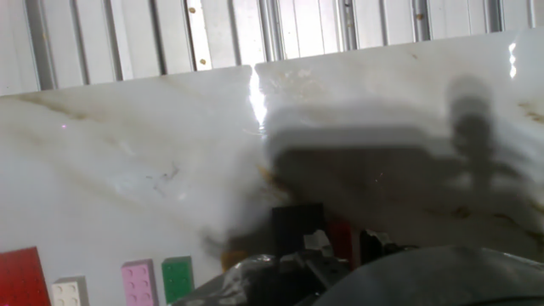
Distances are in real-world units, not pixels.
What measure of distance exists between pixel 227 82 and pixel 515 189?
192 mm

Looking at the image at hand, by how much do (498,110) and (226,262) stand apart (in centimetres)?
19.3

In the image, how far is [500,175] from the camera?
24.2cm

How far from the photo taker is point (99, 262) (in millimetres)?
240

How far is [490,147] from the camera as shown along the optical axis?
0.789 ft

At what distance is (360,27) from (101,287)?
0.741 feet

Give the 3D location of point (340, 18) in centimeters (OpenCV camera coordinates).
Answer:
(3.8, -8.3, 23.2)

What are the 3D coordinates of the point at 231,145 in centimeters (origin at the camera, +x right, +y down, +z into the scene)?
(-2.8, -0.6, 23.7)

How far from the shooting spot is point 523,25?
235mm

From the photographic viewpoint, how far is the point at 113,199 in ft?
0.78

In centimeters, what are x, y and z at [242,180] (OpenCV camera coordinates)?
(-2.2, 1.6, 23.8)

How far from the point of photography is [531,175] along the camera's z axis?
9.55 inches

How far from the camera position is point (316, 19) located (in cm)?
23.2

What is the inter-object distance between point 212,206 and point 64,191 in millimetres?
90

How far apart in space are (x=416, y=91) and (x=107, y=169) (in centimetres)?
19.5

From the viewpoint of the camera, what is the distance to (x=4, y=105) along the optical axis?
23.1cm

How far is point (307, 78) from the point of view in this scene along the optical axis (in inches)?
9.23

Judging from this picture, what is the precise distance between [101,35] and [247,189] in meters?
0.13
